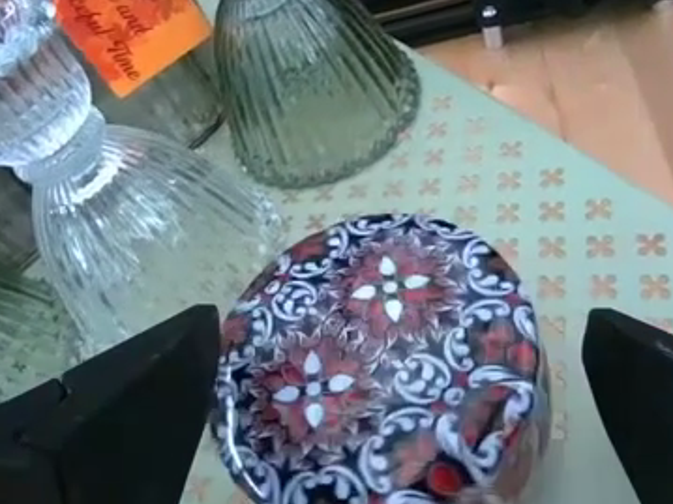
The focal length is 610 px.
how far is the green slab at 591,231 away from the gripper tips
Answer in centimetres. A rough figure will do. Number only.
7
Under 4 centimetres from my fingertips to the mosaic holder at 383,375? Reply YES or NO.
YES
